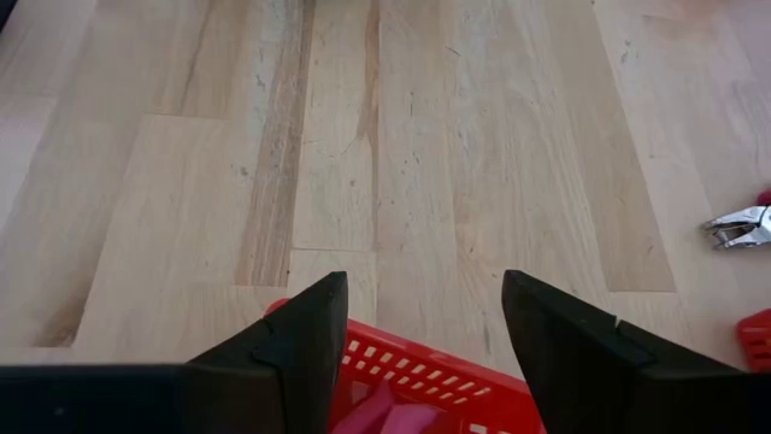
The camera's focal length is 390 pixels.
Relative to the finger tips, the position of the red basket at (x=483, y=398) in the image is lower.
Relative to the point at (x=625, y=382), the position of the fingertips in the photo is higher.
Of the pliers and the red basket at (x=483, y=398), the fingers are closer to the red basket.
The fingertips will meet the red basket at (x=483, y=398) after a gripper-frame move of 29 mm right, 69 mm down and 27 mm forward.
